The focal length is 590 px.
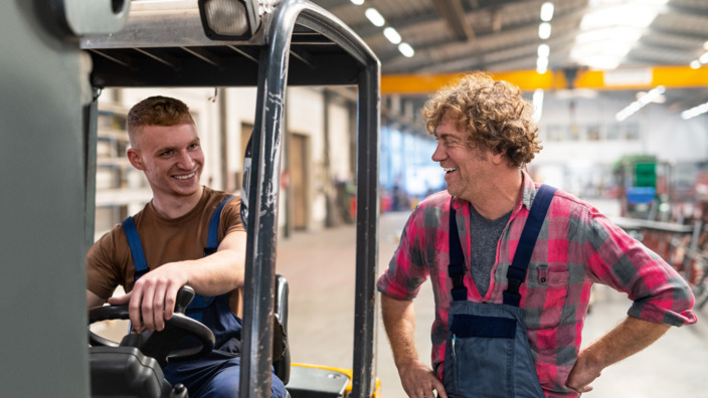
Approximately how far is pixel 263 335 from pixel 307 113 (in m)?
16.1

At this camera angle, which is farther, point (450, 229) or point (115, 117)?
point (115, 117)

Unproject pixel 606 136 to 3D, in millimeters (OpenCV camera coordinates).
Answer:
(14340, -3564, 33469)

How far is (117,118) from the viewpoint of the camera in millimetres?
7777

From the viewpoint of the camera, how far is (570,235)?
1.95 metres

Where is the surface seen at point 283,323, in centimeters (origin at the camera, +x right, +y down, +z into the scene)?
(-29, 50, 238)

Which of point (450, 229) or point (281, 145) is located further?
point (450, 229)

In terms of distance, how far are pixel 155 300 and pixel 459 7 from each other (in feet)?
40.8

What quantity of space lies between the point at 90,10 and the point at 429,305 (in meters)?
7.22

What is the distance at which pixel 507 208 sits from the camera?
2086 millimetres

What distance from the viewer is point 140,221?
221 centimetres

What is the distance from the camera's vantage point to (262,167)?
4.38ft

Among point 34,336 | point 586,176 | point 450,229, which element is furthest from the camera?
point 586,176

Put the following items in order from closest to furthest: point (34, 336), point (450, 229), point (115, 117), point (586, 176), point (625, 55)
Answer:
point (34, 336)
point (450, 229)
point (115, 117)
point (625, 55)
point (586, 176)

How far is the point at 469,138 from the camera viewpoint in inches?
81.1

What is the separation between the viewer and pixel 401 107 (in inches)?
1168

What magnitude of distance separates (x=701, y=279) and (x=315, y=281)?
5.16 meters

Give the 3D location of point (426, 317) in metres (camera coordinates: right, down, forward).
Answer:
(0.86, 1.40, 6.99)

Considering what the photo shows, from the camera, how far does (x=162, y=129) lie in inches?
82.0

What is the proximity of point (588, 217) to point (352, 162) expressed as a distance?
1949 centimetres

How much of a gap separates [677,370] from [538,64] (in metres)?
19.0

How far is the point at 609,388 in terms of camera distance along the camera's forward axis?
15.4 ft

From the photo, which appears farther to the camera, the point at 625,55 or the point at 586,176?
the point at 586,176
